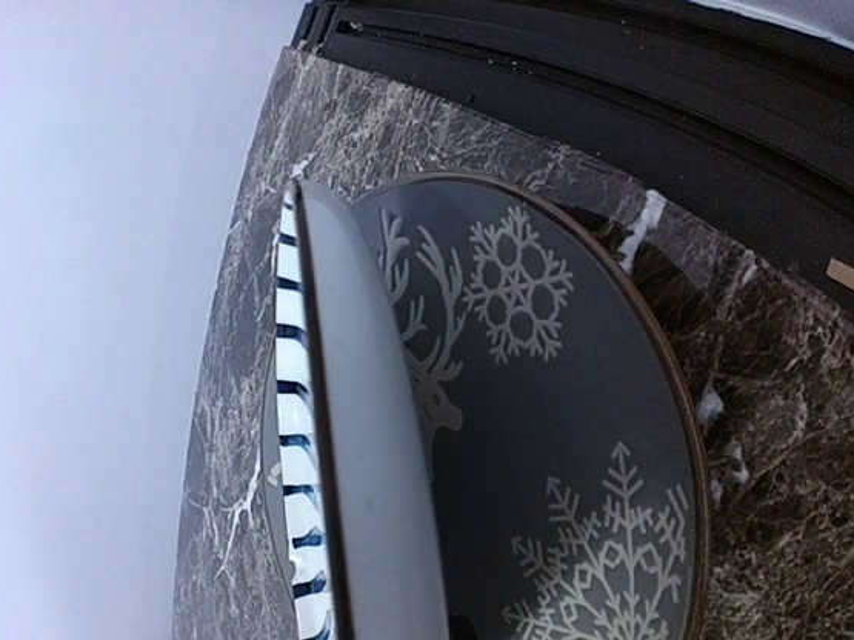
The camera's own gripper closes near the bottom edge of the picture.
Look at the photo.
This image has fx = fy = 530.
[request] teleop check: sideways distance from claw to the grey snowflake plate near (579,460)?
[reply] right by 4.1 centimeters
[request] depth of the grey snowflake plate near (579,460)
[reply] 12.4 centimeters
